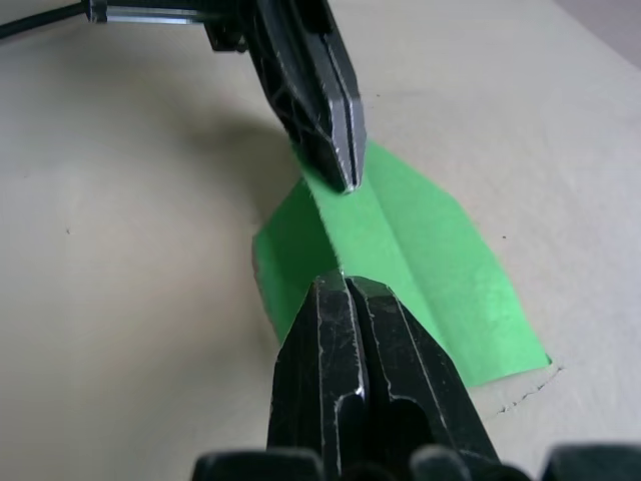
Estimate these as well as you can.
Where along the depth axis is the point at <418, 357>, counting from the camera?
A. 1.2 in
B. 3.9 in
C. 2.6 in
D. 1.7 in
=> C
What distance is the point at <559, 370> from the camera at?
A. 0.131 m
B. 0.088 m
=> A
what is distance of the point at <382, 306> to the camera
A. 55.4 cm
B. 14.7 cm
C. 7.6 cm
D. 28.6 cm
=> C
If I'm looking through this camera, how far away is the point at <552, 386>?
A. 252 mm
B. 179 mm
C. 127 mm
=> C
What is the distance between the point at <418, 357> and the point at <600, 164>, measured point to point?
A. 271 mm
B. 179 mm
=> B
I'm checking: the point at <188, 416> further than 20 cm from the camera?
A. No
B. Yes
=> A
